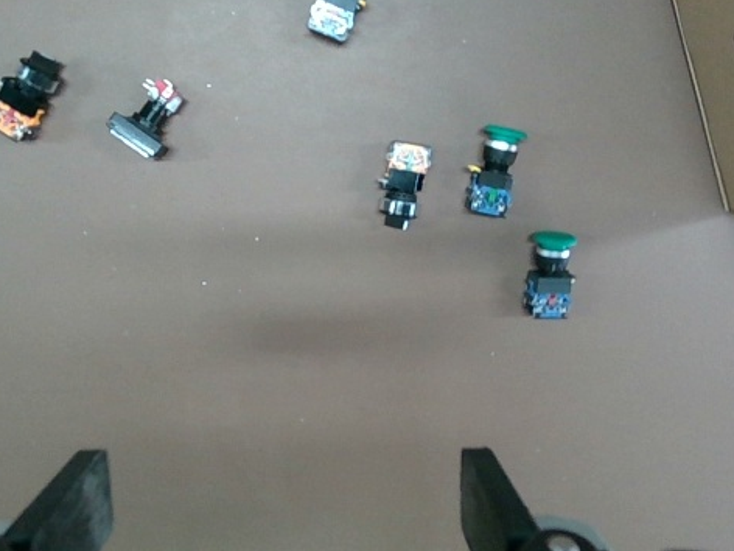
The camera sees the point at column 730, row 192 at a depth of twenty-two inches.
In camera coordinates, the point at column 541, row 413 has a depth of twenty-five inches.
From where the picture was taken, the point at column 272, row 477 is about twenty-five inches away.
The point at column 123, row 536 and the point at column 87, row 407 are six inches apart.
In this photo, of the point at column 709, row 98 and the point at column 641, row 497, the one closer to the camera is the point at column 709, row 98.
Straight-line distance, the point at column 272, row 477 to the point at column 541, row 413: eleven inches.
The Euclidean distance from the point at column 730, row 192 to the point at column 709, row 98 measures four inches.
